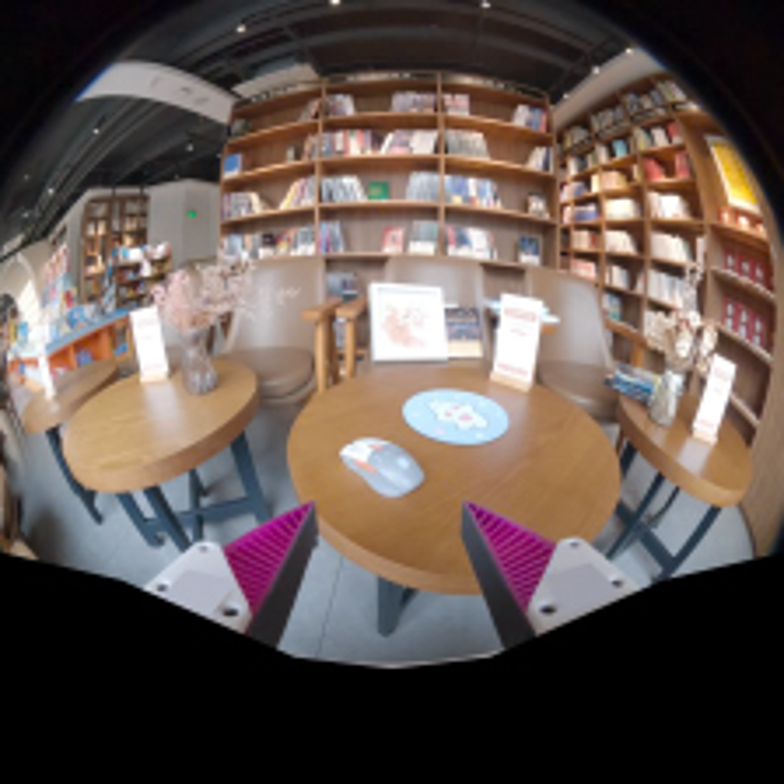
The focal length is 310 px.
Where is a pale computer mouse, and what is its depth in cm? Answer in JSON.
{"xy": [383, 463], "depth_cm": 39.2}
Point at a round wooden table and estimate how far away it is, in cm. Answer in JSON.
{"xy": [526, 498], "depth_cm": 36.8}
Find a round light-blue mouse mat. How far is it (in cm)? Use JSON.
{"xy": [456, 414], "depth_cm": 57.0}
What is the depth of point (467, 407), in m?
0.594
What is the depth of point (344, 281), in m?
2.093
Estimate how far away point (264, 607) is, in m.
0.070
